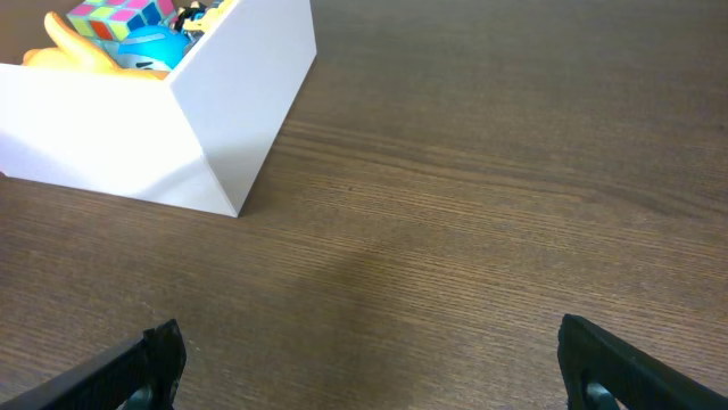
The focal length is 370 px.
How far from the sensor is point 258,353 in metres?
0.194

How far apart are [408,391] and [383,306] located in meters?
0.044

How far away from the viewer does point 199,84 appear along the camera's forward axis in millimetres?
183

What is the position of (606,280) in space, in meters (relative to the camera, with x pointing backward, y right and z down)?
(-0.210, 0.141, 0.044)

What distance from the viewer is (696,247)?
219 mm

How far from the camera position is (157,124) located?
18.3 cm

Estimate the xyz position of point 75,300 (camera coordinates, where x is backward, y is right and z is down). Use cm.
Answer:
(-21.5, -16.8, 5.7)

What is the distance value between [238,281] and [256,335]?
0.035 meters

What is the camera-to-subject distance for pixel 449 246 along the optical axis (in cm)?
22.6

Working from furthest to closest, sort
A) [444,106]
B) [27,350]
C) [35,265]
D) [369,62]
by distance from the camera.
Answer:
[369,62] → [444,106] → [35,265] → [27,350]

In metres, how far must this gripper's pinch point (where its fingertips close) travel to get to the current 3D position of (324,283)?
0.123

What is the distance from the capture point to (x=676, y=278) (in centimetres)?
20.8

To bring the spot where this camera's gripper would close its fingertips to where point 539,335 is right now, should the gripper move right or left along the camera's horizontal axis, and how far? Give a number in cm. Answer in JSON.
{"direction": "right", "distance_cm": 9.5}

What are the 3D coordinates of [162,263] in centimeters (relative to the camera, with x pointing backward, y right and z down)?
(-22.7, -12.3, 3.7)

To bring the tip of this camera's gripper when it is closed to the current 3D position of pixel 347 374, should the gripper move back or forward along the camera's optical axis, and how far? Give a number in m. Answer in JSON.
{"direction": "forward", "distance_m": 0.092}

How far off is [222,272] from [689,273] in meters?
0.273

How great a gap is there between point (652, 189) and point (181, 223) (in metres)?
0.315

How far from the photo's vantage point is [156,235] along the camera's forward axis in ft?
0.785

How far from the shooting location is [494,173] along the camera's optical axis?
0.258 metres

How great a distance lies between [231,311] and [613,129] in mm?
299

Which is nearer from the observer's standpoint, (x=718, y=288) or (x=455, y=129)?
(x=718, y=288)

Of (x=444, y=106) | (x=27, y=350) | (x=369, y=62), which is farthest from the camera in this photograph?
(x=369, y=62)

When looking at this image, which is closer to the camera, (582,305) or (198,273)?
(582,305)

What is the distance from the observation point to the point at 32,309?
0.700 ft

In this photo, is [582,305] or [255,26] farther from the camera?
[255,26]

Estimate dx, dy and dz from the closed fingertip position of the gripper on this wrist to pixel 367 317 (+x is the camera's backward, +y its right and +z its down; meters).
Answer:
(-0.108, 0.004, 0.028)

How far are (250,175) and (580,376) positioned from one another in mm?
220
